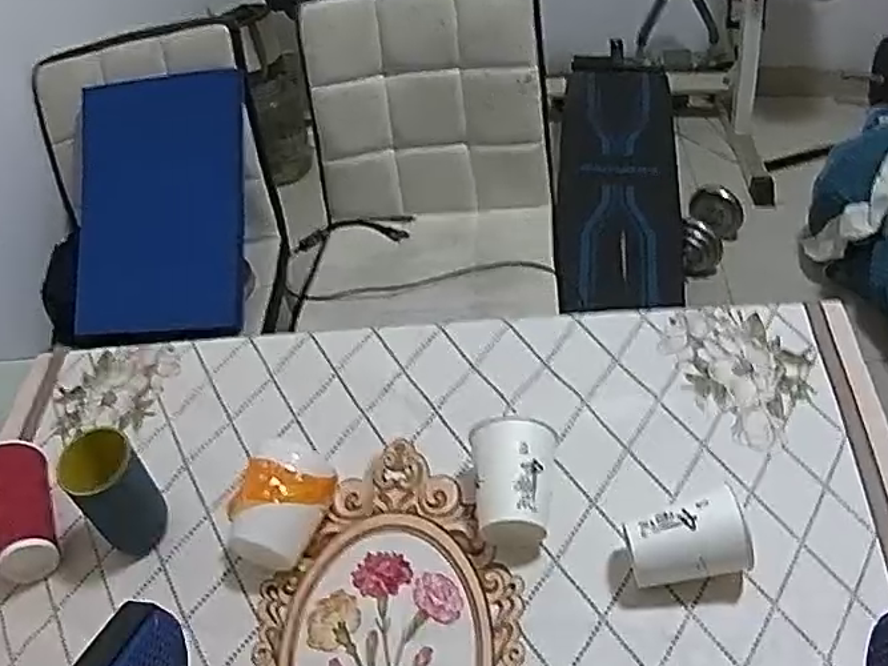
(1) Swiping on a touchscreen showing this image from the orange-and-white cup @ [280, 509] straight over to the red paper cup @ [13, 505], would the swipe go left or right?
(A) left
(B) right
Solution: A
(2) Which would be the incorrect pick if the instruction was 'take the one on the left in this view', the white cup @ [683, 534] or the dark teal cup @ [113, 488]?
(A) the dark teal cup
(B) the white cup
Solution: B
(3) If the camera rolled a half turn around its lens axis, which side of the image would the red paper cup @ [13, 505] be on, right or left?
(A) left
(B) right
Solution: B
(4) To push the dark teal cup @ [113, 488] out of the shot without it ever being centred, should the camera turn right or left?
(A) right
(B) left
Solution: A
